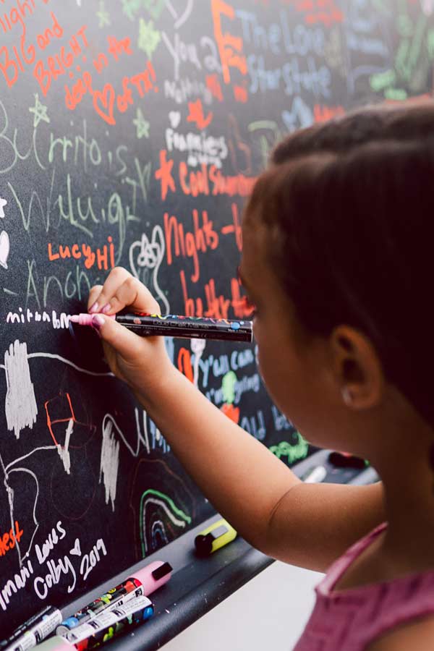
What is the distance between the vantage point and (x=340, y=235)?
415 mm

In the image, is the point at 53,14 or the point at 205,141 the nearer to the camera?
the point at 53,14

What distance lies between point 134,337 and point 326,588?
0.34m

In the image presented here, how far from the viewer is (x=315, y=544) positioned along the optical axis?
2.44 ft

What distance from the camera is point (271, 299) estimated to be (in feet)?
1.60

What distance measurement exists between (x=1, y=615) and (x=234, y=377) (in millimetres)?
463

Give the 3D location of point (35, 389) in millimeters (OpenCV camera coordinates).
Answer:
(-176, 62, 708)

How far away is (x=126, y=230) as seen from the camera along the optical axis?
0.83 m

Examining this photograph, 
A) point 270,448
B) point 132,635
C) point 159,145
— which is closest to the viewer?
point 132,635

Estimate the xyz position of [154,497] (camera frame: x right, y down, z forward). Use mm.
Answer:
(-74, 204, 872)

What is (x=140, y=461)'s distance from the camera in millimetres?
856

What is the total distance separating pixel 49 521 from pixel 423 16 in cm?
139

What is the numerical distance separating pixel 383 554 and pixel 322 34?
39.1 inches

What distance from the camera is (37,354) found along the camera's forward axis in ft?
2.34

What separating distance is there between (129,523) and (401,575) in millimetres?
419

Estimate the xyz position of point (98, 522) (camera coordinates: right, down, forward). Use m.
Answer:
(-0.13, 0.21, 0.79)

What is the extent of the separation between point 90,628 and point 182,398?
250mm

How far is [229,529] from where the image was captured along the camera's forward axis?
0.93 metres

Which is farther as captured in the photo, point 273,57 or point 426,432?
point 273,57

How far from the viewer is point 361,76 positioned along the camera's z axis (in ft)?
4.48

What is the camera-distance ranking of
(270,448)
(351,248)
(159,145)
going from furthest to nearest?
(270,448) > (159,145) > (351,248)

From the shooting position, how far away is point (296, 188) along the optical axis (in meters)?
0.45

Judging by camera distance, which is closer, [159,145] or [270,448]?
[159,145]
